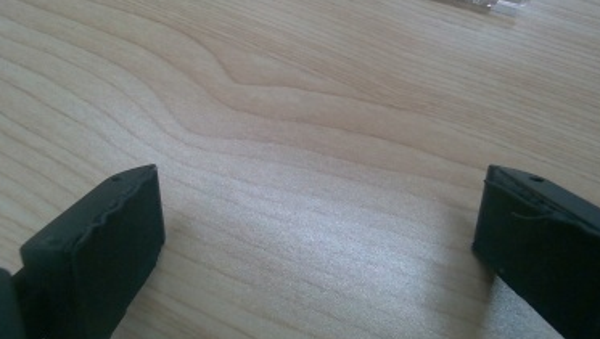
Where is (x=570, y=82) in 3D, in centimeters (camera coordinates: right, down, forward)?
(9.6, -3.1, 12.6)

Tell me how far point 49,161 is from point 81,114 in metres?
0.02

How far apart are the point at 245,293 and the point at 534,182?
73 mm

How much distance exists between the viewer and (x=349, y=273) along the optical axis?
95 millimetres

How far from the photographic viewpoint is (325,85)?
0.402 feet

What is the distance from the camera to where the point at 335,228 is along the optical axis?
10.0 centimetres

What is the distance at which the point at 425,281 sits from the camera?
94 millimetres

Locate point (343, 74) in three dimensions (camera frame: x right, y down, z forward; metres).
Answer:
(0.015, -0.034, 0.125)

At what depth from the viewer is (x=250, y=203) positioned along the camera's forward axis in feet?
0.34

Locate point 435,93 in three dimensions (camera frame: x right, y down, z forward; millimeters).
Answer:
(47, -26, 122)

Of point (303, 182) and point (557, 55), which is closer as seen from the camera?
point (303, 182)

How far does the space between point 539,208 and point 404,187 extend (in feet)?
0.13

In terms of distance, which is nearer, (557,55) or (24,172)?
(24,172)

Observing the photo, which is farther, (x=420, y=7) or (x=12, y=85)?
(x=420, y=7)

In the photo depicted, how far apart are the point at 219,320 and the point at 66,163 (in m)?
0.07

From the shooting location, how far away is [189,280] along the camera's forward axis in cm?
9.2

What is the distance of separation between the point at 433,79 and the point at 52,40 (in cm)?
14.4

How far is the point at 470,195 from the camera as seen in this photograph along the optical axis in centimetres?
10.6

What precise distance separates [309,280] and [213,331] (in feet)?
0.09

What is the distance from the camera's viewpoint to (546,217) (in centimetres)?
6.8

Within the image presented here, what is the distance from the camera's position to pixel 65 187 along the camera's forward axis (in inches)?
4.05

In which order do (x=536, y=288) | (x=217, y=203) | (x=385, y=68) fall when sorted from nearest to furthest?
1. (x=536, y=288)
2. (x=217, y=203)
3. (x=385, y=68)

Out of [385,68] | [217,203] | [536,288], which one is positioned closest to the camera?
[536,288]
